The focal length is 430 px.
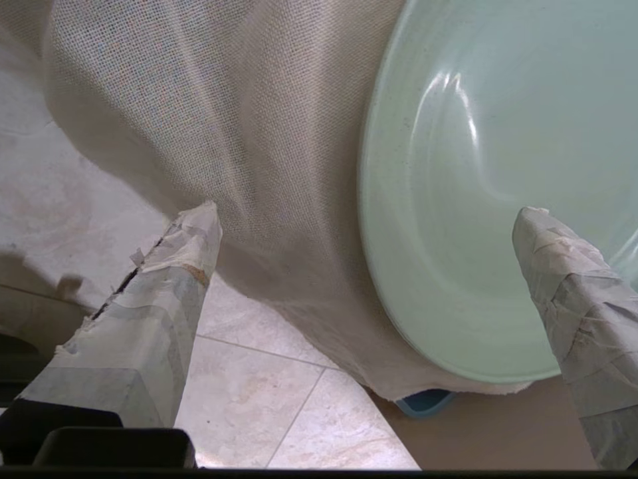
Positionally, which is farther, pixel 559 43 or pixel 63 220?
pixel 63 220

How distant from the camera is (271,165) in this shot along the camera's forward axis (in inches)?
5.74

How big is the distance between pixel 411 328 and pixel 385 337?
2.6 centimetres

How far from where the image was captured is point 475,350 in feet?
0.58

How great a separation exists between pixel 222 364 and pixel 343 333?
606 millimetres

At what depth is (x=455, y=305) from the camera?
0.17m

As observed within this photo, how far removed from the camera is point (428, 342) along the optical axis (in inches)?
6.38

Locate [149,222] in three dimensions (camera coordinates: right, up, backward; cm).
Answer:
(-23.7, 2.4, -61.2)

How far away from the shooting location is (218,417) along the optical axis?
784mm

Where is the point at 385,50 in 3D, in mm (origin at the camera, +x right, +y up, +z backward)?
(20, 56, -129)

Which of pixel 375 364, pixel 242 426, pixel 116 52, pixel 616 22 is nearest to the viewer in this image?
pixel 116 52

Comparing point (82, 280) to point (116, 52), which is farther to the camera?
point (82, 280)

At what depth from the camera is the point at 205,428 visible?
78.5 cm

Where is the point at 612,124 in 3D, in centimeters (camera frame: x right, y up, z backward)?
(12.4, 4.9, -17.7)

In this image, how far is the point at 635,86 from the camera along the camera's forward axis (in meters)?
0.17

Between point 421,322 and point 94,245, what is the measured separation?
0.55m

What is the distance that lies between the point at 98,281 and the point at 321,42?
0.58 meters

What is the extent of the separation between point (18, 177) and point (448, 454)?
1.830 ft

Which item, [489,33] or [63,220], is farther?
[63,220]

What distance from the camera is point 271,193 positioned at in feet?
0.49

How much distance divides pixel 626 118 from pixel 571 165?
0.03 m

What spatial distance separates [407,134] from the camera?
142mm

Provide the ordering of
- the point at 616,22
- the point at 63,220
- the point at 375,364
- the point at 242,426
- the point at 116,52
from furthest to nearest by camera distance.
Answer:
1. the point at 242,426
2. the point at 63,220
3. the point at 375,364
4. the point at 616,22
5. the point at 116,52
